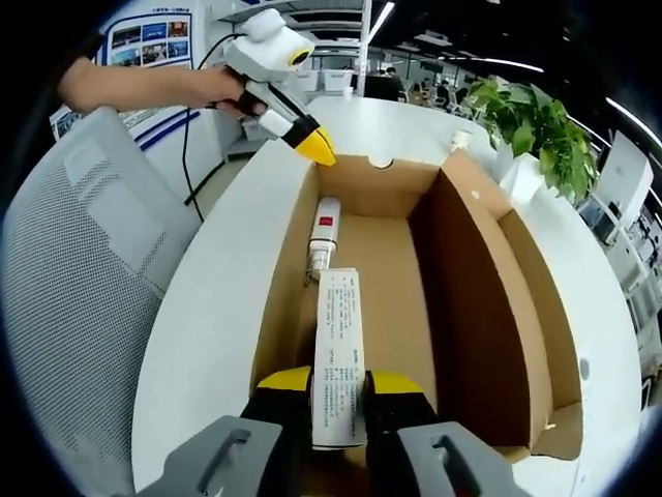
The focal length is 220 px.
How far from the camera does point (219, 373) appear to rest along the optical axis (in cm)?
16.0

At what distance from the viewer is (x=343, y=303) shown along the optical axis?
0.433ft

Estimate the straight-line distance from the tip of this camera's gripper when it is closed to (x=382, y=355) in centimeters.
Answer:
6.1

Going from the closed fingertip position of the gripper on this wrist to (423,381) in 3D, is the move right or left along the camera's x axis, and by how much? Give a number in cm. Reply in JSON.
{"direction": "right", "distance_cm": 6.2}

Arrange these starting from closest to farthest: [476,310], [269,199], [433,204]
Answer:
[476,310] < [433,204] < [269,199]

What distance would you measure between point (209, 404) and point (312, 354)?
109mm

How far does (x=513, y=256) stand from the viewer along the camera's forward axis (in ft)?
0.786

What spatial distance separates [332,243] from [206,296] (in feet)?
0.497

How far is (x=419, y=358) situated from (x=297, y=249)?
14.5 cm

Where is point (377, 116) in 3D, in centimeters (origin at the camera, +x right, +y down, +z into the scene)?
(15.1, -61.0, 73.0)

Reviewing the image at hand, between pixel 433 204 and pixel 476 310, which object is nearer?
pixel 476 310

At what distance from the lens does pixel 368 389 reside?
0.095m

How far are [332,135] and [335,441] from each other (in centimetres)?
61.9

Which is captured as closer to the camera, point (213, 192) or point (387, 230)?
point (387, 230)

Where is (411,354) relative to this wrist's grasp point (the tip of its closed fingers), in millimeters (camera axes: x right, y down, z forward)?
(53, 24, 51)

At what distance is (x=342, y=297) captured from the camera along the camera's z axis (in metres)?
0.135

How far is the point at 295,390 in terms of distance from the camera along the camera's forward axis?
85 millimetres

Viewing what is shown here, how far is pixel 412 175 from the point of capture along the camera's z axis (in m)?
0.238

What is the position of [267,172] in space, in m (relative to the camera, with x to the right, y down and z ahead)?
(-0.139, -0.182, 0.379)

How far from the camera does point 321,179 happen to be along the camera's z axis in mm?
248

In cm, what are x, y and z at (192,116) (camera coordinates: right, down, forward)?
(-128.2, -131.2, 124.8)

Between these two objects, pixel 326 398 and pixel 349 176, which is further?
pixel 349 176

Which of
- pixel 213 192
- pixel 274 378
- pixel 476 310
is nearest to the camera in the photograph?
pixel 274 378

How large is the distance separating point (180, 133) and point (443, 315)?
2.071m

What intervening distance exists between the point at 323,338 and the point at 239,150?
2.563 metres

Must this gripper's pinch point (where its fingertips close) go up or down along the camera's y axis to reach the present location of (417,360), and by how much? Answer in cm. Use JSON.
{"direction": "down", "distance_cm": 2.9}

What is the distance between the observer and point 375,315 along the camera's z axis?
20.3 centimetres
